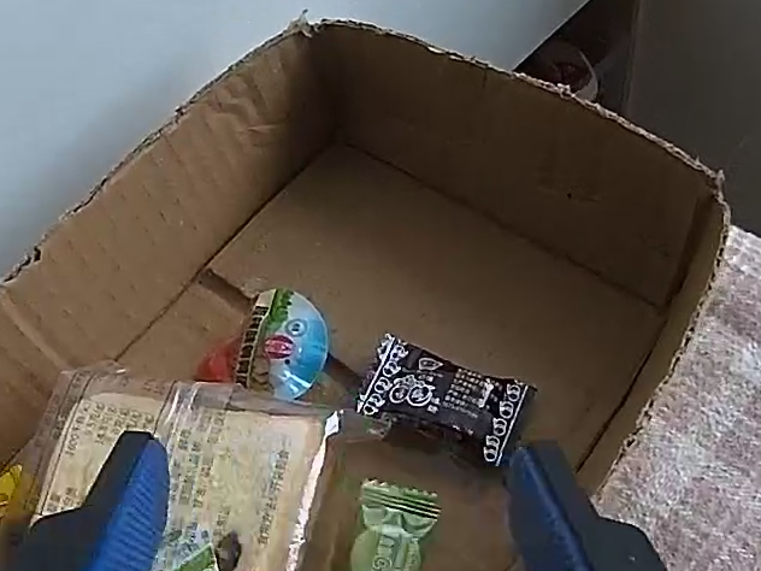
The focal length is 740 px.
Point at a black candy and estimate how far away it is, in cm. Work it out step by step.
Location: (448, 401)
Edge pixels: (369, 368), (519, 430)
Size in pixels = √((519 − 369)² + (430 − 368)²) = 162 px
Real size ≈ 5.0 cm
Depth = focal length × real size ÷ size in pixels = 740 × 5.0 ÷ 162 = 22.8 cm
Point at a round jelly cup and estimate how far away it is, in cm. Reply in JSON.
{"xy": [285, 341], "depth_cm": 23.1}
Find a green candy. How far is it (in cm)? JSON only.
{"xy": [382, 564], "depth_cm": 20.2}
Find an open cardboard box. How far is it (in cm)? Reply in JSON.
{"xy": [448, 130], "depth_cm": 25.7}
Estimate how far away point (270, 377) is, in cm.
22.4
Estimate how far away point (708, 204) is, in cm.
19.0
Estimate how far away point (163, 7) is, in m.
0.273
